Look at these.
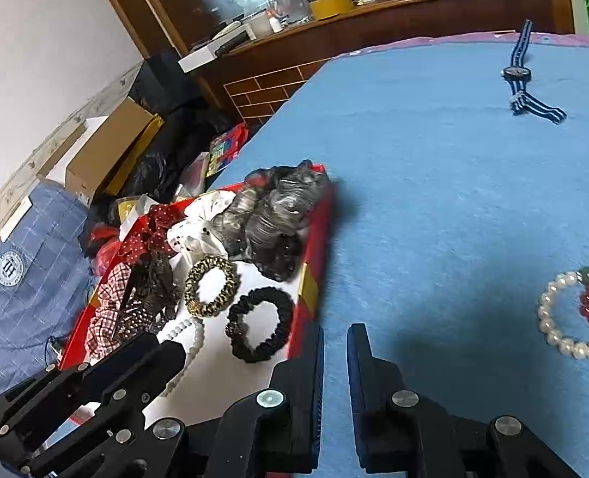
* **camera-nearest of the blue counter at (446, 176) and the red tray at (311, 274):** the red tray
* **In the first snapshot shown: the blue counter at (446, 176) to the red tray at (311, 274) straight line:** 15.1 cm
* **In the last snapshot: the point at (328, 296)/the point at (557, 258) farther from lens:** the point at (328, 296)
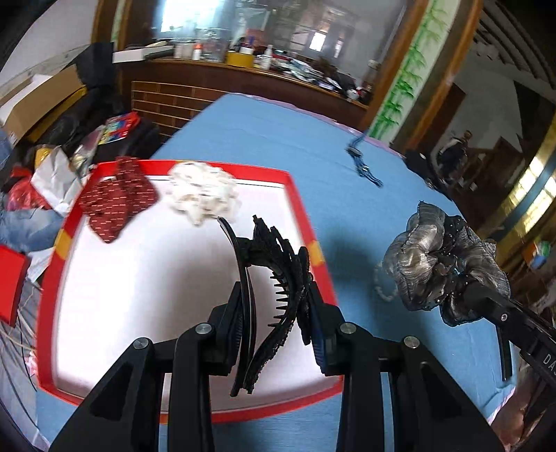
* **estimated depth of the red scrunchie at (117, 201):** 16.7 cm
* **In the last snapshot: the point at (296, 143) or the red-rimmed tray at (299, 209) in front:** the red-rimmed tray at (299, 209)
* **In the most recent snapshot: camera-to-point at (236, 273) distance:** 19.7 cm
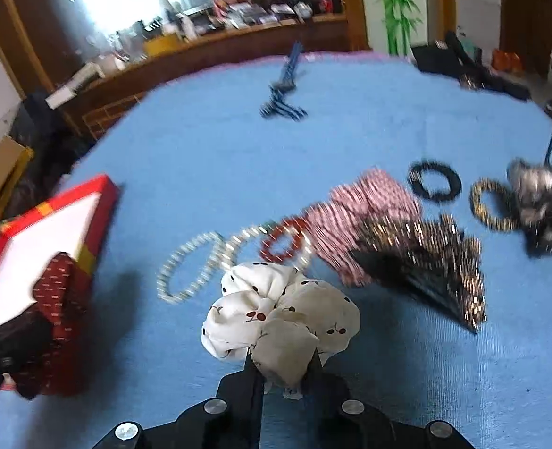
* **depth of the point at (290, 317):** 11.5 cm
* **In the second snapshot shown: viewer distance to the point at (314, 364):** 16.4 cm
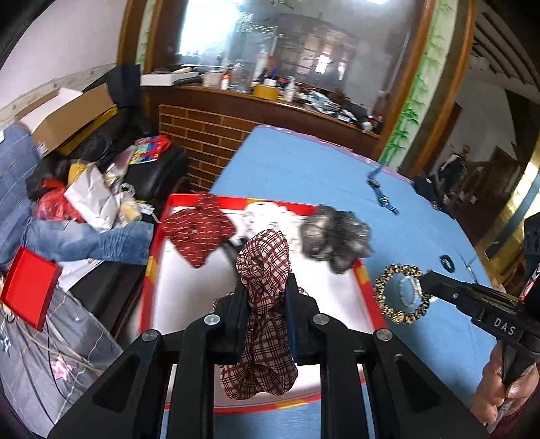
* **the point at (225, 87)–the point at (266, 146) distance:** 44.9 cm
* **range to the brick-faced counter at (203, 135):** 90.1 cm
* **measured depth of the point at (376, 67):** 67.7 cm
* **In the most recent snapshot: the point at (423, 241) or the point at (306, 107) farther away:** the point at (306, 107)
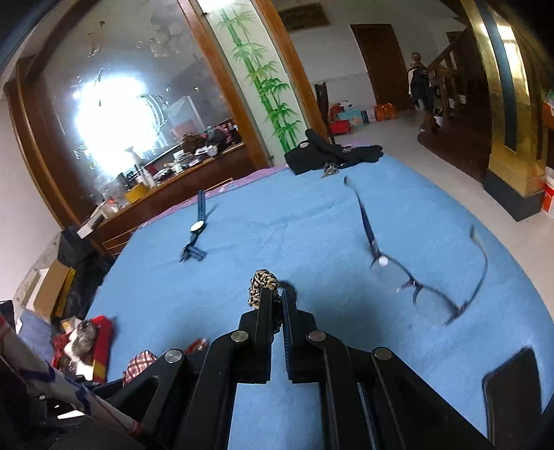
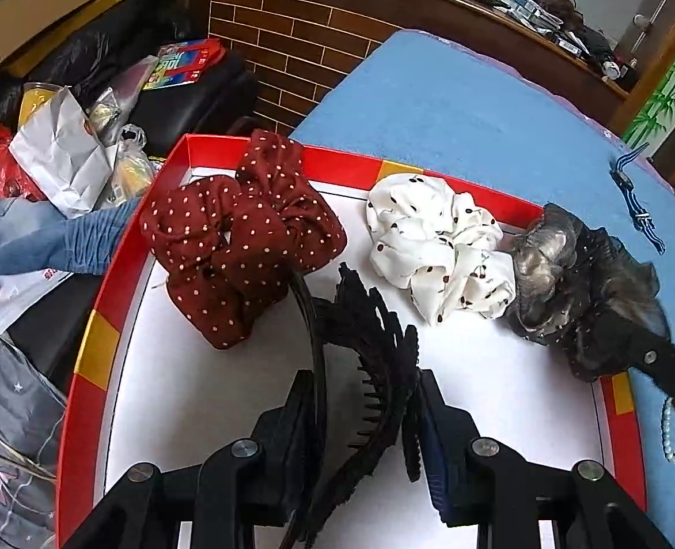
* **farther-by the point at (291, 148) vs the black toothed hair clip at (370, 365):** 4.3 cm
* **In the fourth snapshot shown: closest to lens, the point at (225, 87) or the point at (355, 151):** the point at (225, 87)
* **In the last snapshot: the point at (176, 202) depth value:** 14.5 cm
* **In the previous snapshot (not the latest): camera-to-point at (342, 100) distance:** 323.0 cm
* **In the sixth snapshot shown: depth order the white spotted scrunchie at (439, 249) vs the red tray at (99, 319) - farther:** the white spotted scrunchie
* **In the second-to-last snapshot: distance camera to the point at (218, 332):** 25.6 cm
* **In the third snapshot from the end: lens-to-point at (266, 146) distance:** 55.3 cm
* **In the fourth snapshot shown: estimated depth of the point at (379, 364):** 5.1 cm
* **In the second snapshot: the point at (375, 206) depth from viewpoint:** 36.9 cm
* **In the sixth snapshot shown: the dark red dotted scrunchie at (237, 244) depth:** 13.5 cm
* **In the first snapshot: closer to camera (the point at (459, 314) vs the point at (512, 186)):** the point at (459, 314)
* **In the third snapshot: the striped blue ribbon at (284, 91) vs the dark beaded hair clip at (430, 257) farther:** the striped blue ribbon
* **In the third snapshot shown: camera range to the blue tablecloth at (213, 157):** 34.3 cm
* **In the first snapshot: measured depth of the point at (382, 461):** 6.0 cm
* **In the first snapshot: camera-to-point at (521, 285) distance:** 17.5 cm
